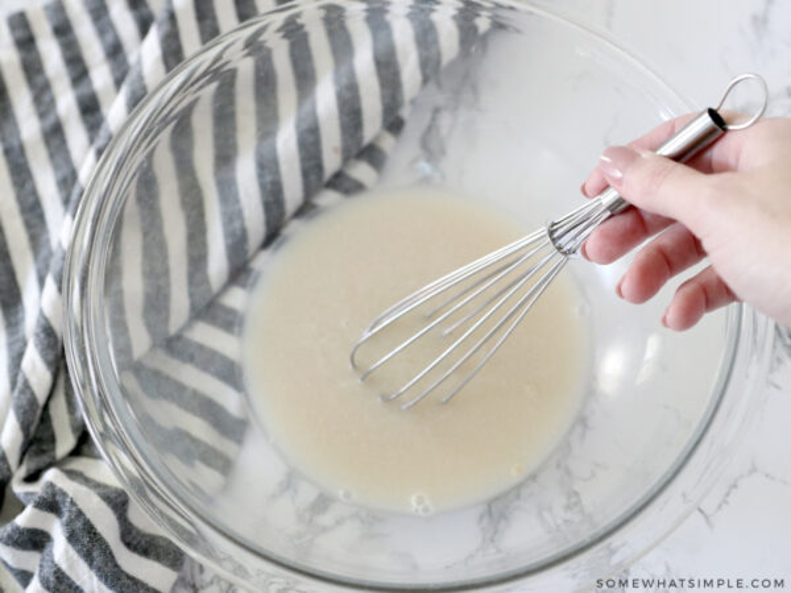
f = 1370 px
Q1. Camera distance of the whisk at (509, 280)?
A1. 24.6 inches

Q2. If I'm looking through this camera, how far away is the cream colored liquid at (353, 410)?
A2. 23.8 inches

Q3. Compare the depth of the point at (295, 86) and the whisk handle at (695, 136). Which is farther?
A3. the point at (295, 86)

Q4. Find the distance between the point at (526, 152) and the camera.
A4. 25.4 inches

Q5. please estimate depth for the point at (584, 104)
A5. 24.7 inches

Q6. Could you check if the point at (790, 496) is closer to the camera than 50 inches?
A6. yes

